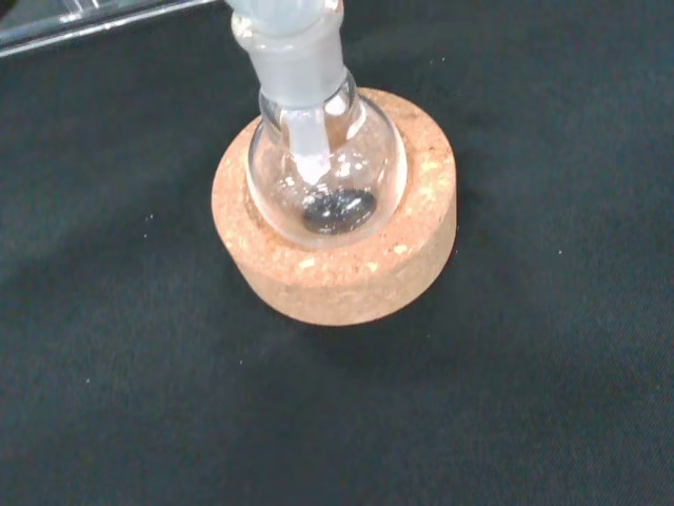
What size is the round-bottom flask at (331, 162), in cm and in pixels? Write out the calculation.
Real size: about 4.8 cm
Opposite edges: (248, 182), (403, 146)
Apparent size = sqrt((403 - 248)^2 + (182 - 146)^2) = 159 px
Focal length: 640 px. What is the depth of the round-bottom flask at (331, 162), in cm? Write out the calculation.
Distance from the camera = focal length * real size / apparent size = 640 * 4.8 / 159 = 19.3 cm
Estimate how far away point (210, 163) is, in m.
0.254
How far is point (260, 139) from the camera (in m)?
0.186
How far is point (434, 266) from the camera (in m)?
0.202
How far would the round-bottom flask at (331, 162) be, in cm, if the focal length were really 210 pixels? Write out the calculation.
Distance from the camera = focal length * real size / apparent size = 210 * 4.8 / 159 = 6.3 cm
